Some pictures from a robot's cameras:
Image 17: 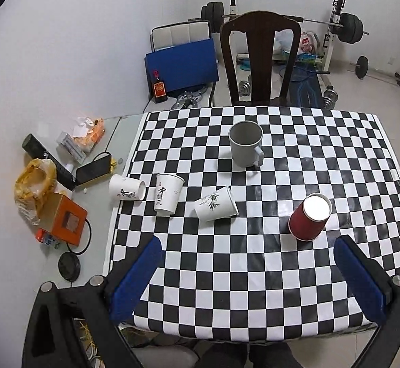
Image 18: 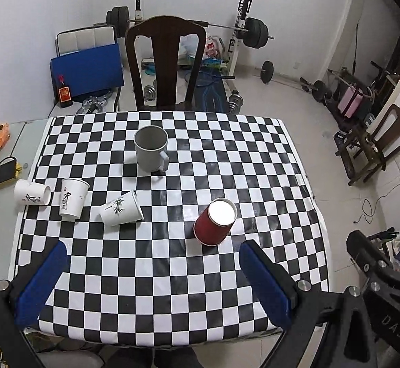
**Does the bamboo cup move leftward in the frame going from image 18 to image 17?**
no

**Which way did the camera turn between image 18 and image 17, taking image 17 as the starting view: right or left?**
right

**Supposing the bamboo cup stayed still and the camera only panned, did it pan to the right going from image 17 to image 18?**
yes

